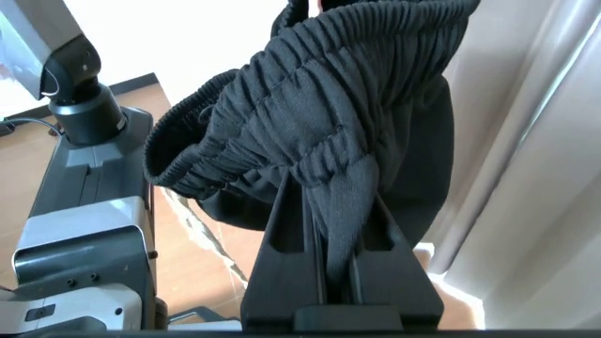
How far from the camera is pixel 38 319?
0.326 meters

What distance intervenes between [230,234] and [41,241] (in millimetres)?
1051

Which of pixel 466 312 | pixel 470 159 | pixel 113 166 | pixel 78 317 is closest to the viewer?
pixel 78 317

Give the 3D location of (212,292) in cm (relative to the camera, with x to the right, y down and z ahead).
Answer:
(-35.0, 50.8, 125.8)

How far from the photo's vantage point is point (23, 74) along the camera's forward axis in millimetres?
396

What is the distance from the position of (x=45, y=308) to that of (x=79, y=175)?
19.1 centimetres

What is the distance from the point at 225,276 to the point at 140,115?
3.099ft

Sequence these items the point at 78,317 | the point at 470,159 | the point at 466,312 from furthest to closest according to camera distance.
the point at 466,312 → the point at 470,159 → the point at 78,317

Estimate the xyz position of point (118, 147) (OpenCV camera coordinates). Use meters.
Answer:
(-0.283, -0.036, 0.478)

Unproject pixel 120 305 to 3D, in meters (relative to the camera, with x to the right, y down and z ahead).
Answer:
(-0.200, 0.153, 0.341)

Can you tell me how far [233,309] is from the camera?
3.961 ft

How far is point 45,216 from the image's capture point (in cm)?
39.8

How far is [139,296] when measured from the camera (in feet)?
1.187

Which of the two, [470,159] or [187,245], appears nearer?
[470,159]

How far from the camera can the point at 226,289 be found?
49.79 inches

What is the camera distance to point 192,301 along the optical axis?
123.5 cm

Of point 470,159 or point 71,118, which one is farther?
point 470,159

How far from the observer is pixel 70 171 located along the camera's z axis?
45.3 centimetres

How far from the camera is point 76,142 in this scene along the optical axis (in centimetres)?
46.9

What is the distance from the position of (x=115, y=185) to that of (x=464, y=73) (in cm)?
72.8

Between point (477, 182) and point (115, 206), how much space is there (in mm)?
826

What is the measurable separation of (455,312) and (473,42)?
0.950m

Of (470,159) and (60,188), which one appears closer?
(60,188)
